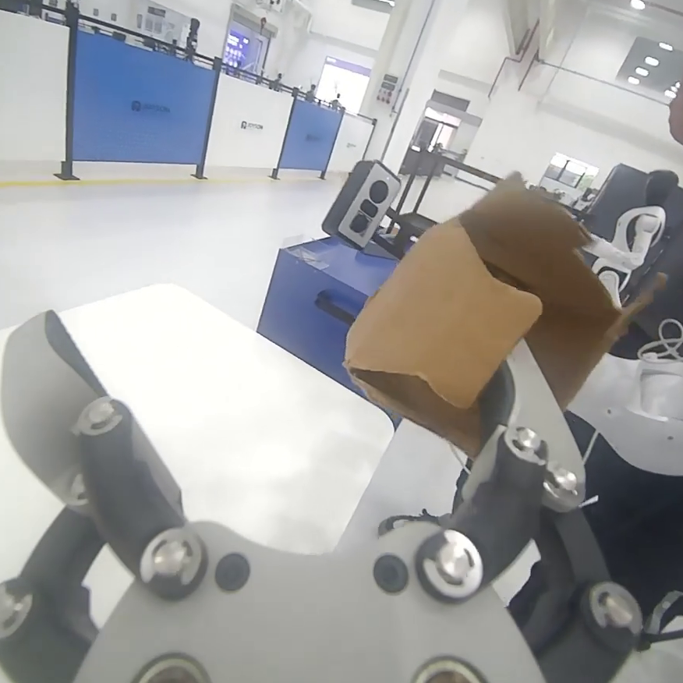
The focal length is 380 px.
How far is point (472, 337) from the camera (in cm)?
11.5
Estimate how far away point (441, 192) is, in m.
6.689
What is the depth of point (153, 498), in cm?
6.6
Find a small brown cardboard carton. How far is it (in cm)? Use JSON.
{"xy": [458, 284], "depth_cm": 12.6}
